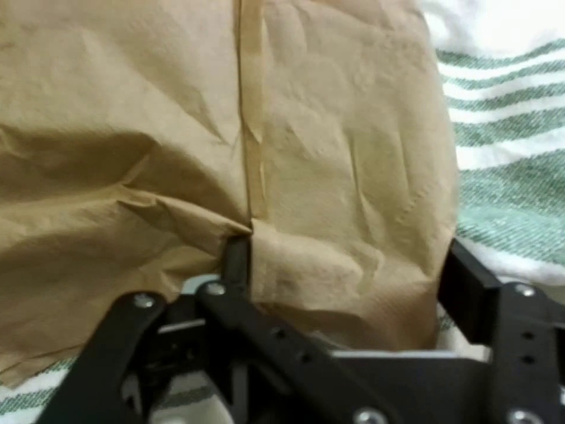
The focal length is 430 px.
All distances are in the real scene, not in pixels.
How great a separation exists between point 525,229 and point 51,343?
19.5 cm

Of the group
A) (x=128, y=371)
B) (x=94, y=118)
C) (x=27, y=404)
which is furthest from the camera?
(x=27, y=404)

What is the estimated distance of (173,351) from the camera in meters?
0.112

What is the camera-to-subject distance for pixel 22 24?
13.6 centimetres

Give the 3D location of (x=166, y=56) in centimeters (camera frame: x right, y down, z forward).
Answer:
(-3.8, -5.1, 13.9)

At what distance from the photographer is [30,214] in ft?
0.441

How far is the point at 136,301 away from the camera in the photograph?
10.9 cm

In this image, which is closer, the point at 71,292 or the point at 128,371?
the point at 128,371

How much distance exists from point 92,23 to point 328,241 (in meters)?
0.106

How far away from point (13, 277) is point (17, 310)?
14 mm

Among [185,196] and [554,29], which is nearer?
[185,196]

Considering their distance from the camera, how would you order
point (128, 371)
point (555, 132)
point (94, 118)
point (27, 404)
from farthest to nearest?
point (555, 132)
point (27, 404)
point (94, 118)
point (128, 371)

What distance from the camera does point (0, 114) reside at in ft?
0.423

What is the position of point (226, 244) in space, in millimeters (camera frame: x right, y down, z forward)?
(-19, 11, 145)

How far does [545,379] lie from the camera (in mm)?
82

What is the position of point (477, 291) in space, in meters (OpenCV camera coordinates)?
(0.058, 0.024, 0.133)

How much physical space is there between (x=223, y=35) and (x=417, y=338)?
0.405 feet

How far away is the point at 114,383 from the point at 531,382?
3.06 inches

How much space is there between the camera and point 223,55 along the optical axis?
147mm

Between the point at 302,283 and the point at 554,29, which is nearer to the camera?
the point at 302,283

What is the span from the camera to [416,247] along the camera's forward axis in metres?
0.147

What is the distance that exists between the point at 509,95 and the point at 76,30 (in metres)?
0.188

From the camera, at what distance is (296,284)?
14.1 cm
